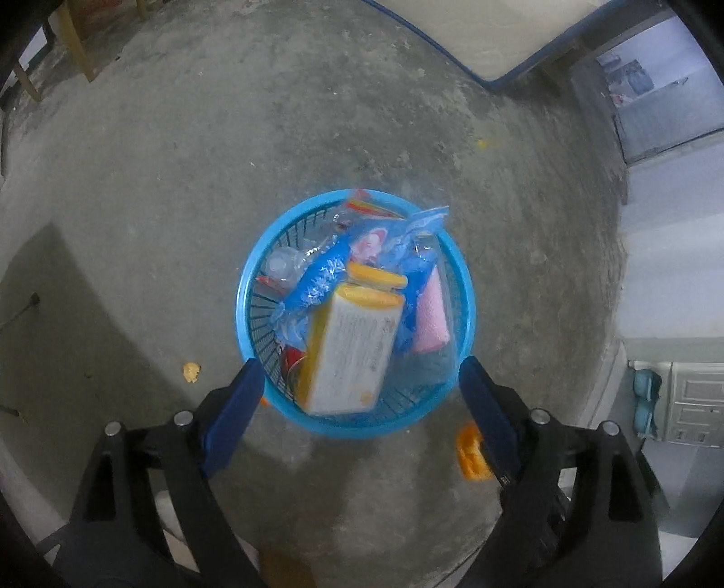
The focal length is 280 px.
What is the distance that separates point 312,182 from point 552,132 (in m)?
0.98

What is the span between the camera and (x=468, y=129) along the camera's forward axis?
2.007ft

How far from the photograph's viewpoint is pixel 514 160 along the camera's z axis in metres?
0.66

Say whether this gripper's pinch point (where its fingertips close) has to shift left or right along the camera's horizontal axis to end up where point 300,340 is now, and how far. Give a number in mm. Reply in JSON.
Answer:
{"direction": "left", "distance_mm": 55}

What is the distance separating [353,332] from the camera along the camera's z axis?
0.22 m

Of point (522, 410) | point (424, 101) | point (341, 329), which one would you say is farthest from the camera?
point (424, 101)

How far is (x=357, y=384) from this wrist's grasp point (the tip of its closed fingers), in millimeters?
108

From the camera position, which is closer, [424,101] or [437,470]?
[437,470]

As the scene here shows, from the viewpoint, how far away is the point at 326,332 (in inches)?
8.31

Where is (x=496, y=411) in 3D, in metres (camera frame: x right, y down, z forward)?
(0.044, 0.041, 0.079)

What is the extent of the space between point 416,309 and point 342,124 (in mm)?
442

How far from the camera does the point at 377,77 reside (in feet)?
1.78

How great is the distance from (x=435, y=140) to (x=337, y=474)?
0.74 metres

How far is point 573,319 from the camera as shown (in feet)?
2.27

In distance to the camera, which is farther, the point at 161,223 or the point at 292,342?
the point at 161,223

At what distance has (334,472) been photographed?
445 millimetres

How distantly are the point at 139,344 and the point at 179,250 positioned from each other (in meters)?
0.18

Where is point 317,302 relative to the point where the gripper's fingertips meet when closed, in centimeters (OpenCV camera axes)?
(-3.7, -2.3, 9.5)

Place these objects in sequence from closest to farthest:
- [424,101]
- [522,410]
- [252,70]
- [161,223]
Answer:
[522,410], [161,223], [252,70], [424,101]

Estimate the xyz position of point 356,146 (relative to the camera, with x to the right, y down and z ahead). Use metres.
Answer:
(-0.013, -0.287, 0.509)

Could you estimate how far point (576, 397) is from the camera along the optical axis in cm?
68.7

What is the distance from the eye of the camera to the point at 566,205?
2.397 feet

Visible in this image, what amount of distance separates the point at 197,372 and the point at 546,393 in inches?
33.49

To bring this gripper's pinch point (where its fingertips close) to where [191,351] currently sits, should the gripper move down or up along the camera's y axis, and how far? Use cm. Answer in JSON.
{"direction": "down", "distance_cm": 7.0}

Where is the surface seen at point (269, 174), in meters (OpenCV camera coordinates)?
(-0.170, -0.206, 0.452)

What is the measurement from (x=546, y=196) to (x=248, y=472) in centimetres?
104.2

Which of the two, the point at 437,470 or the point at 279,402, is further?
the point at 437,470
